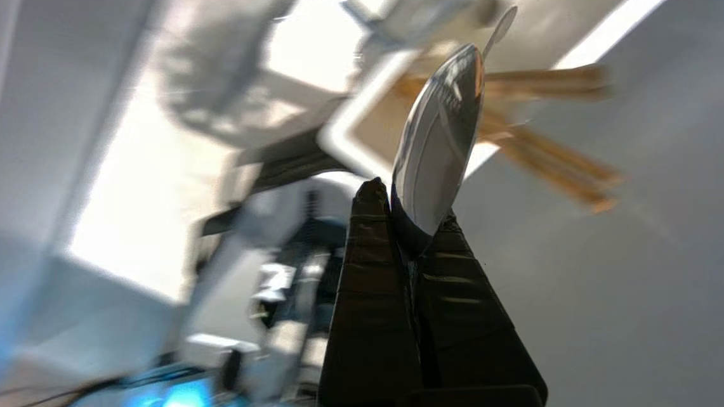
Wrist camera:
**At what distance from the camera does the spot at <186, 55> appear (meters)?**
0.790

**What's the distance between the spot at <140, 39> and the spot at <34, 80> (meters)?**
0.249

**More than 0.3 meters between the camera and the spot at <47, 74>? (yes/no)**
yes

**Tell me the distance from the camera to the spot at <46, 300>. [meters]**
1.158

